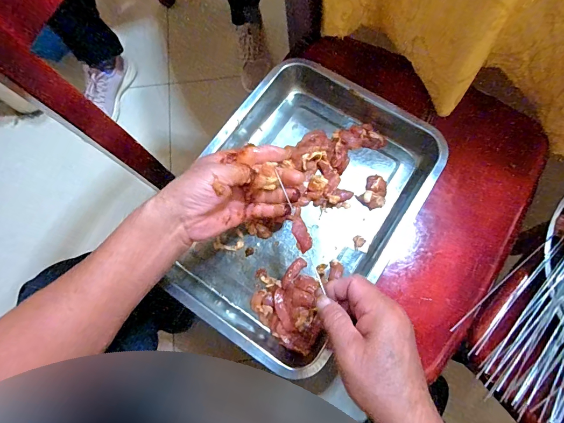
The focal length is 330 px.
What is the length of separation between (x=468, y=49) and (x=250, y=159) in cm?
27.2

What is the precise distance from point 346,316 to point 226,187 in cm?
16.0

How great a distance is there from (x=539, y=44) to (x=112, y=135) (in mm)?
503

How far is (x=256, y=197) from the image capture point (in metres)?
0.37

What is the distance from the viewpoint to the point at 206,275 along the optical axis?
41.6 centimetres

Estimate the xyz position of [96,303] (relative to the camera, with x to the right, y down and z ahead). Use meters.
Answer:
(-0.163, 0.081, 0.296)

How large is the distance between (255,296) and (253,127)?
22.7 centimetres

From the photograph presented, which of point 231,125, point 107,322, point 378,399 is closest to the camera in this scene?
point 378,399

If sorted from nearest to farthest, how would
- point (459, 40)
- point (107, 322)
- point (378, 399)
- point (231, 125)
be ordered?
point (378, 399), point (107, 322), point (459, 40), point (231, 125)

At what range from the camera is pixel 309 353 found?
14.42 inches

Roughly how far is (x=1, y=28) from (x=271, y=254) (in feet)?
1.01

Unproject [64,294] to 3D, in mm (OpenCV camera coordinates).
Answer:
(-189, 72, 295)

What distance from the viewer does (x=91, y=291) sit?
0.30 m

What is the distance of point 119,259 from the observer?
0.30 m

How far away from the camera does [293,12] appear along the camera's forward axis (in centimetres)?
49.5

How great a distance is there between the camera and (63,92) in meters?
0.26

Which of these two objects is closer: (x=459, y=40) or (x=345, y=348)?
(x=345, y=348)

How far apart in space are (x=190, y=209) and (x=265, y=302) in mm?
150

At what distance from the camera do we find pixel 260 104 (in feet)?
1.48

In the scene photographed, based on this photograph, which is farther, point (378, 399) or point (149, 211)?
point (149, 211)

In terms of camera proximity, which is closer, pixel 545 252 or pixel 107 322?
pixel 107 322

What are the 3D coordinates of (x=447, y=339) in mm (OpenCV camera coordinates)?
(200, 154, 382)

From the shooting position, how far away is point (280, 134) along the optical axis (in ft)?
1.50
